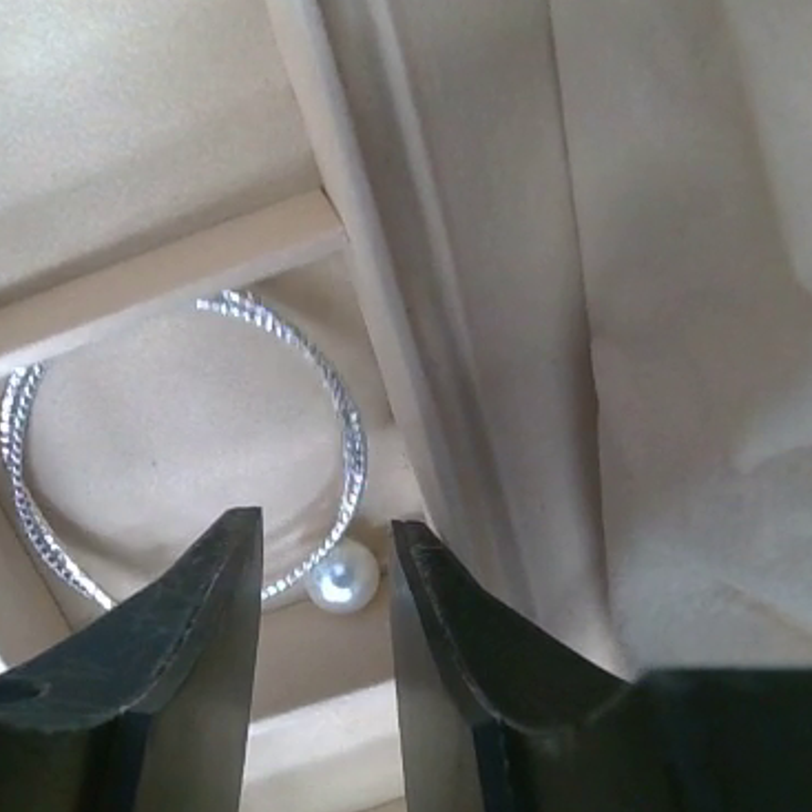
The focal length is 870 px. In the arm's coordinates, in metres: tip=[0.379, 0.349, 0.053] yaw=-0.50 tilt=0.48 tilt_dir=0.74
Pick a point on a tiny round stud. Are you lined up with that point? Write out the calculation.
Tiny round stud: at (341, 585)
Going straight down, the gripper lands at: (303, 473)
Offset right in the picture ≈ 0.008 m
Offset up in the picture ≈ -0.025 m
Picture right, in the arm's axes = (cos(yaw), sin(yaw)) = (cos(-0.50), sin(-0.50)) = (0.878, -0.479)
Picture up, in the arm's axes = (-sin(yaw), cos(yaw)) = (0.479, 0.878)
Move = offset right × picture right + offset up × picture up = 0.008 × (0.878, -0.479) + (-0.025) × (0.479, 0.878) = (-0.005, -0.026) m
Goal = tip + move = (0.379, 0.349) + (-0.005, -0.026) = (0.374, 0.323) m
Distance to move = √((-0.005)² + (-0.026)²) = 0.026 m
Lined up (within 0.02 m)? 0.026 ≥ 0.02, so no
